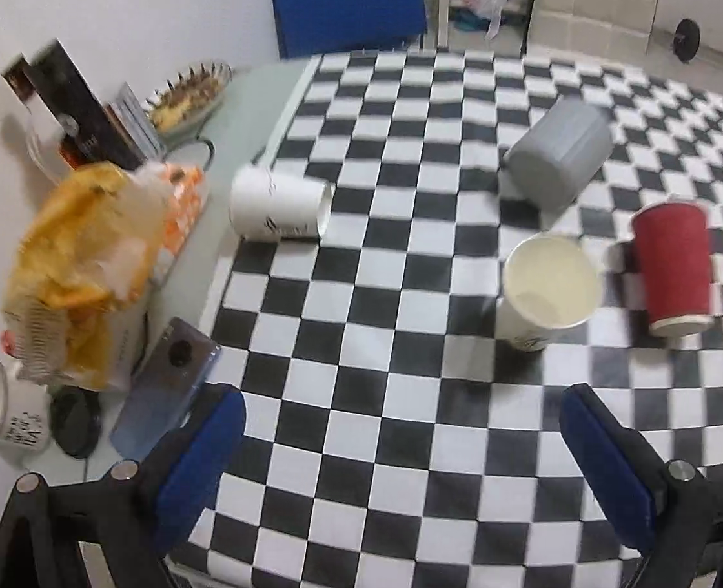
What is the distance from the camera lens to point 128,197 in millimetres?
280

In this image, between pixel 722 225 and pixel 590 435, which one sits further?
pixel 722 225

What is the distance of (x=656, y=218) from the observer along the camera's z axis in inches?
11.08

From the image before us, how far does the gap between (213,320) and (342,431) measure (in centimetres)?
17.3

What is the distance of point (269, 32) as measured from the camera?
96.3cm

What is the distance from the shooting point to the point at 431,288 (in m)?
0.365

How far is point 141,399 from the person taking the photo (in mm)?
356

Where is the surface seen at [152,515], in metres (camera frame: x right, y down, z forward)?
(-0.047, 0.048, 0.068)

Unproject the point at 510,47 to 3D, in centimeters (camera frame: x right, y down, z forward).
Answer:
(74.7, -126.8, 165.6)

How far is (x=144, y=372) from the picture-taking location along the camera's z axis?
368 mm

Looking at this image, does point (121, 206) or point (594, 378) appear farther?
point (594, 378)

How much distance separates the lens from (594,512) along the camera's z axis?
25.4 cm

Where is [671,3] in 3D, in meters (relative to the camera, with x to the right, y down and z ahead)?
(1.850, -1.765, 1.351)

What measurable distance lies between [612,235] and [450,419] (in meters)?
0.256

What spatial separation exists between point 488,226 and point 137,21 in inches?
26.27

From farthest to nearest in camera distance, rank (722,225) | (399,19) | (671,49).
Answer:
(671,49) → (399,19) → (722,225)

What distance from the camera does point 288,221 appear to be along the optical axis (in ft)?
1.225

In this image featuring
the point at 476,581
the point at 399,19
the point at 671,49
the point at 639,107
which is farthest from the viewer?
the point at 671,49

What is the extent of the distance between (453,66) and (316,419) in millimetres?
507

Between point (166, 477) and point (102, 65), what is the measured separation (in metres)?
0.656

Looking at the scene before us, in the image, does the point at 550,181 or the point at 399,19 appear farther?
the point at 399,19

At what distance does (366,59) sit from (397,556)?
638 millimetres

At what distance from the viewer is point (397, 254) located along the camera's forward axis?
1.265 ft
